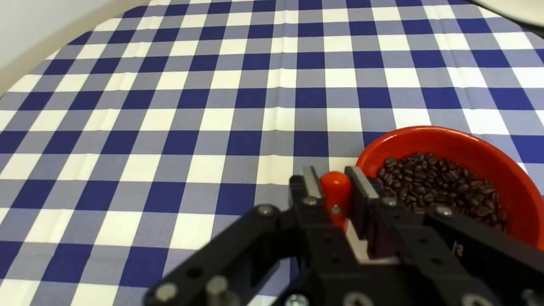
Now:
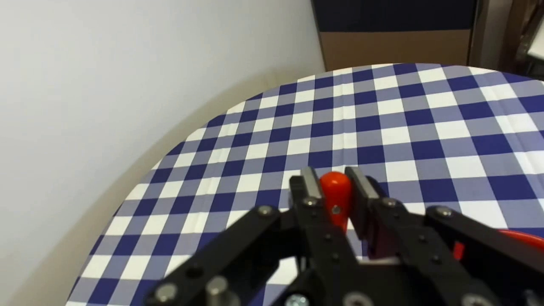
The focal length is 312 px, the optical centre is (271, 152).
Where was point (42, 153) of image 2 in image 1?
out of view
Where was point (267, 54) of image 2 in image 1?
out of view
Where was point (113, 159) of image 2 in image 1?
out of view
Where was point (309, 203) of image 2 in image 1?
on the gripper
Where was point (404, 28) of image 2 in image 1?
out of view
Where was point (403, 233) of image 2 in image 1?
on the gripper
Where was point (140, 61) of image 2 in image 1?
out of view
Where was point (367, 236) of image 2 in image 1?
on the gripper
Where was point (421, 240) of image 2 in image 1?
on the gripper
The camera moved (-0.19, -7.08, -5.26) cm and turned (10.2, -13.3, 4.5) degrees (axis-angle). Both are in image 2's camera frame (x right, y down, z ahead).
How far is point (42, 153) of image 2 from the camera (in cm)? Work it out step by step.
Match in image 1: out of view, so can't triangulate
Depth by eye ≈ 60.4 cm
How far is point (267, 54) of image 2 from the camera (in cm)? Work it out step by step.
Match in image 1: out of view, so can't triangulate
Depth by eye ≈ 116.1 cm
